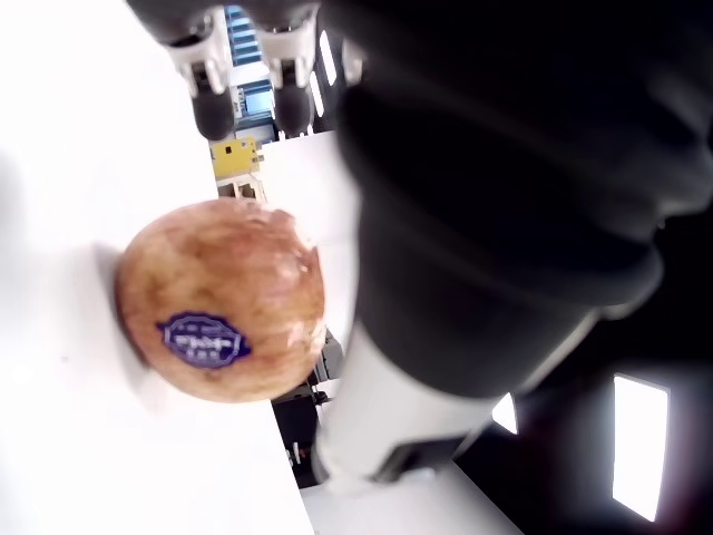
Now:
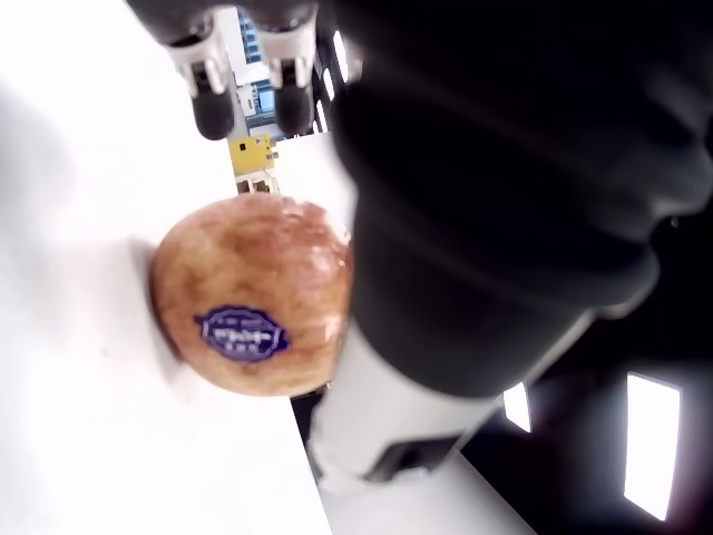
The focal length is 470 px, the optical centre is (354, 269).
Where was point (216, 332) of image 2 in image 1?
[177, 339]
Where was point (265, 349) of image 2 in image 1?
[226, 356]
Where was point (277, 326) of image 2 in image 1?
[238, 332]
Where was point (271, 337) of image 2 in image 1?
[231, 344]
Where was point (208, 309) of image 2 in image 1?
[169, 315]
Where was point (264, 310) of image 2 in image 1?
[224, 317]
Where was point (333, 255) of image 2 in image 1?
[296, 261]
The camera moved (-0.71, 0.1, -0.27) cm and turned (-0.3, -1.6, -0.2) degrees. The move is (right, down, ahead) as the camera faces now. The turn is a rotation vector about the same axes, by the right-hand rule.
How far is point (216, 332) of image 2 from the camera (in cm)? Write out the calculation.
In image 1: (177, 339)
Lens distortion: too large to triangulate
Depth ≈ 13.3 cm
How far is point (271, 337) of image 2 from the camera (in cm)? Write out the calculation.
In image 1: (231, 344)
Lens distortion: small
Corrected for the turn = (231, 344) rotated by (0.3, 1.6, 0.2) degrees = (245, 341)
Shift in x = 245 - 271 = -26 px
Pixels from centre = 245 - 354 = -109 px
Depth = (focal length · move right - pixels from centre · move ahead) / shift = (470 · (-0.71) - (-109) · (-0.27)) / (-26) = (-333.7 - 29.43) / (-26) = -363.13 / (-26) = 14.0 cm
